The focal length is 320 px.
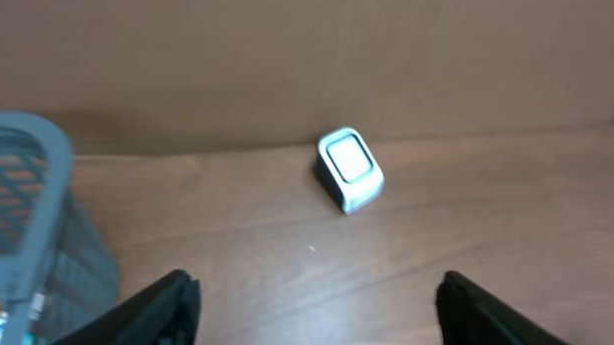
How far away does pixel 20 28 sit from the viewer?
394 millimetres

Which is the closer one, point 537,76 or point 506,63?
point 506,63

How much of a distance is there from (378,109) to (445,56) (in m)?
0.147

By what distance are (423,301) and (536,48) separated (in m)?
0.481

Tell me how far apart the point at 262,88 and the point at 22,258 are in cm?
39.1

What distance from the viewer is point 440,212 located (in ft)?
2.052

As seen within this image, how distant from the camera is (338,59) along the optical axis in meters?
0.511

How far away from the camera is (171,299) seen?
80 mm

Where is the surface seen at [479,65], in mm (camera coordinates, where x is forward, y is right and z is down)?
(574, 307, -192)

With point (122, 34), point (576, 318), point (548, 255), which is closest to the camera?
point (122, 34)

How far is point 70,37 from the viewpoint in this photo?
41.4cm

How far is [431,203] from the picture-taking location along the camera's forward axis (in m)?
0.635

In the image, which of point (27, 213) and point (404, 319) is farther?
point (404, 319)

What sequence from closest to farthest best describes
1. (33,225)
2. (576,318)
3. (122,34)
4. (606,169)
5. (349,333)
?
(33,225)
(122,34)
(349,333)
(576,318)
(606,169)

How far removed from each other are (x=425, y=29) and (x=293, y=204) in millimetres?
360

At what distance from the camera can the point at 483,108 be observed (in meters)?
0.684

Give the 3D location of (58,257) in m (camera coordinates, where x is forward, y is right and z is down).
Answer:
(0.286, -0.222, 0.076)

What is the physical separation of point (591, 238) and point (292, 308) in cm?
61.2

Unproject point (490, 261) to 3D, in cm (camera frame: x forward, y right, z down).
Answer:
(58.0, 33.2, 16.2)

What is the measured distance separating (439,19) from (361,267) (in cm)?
40.9

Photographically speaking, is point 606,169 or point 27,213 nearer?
point 27,213

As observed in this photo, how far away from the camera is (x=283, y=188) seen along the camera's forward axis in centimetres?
61.2

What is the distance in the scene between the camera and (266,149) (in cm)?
65.7
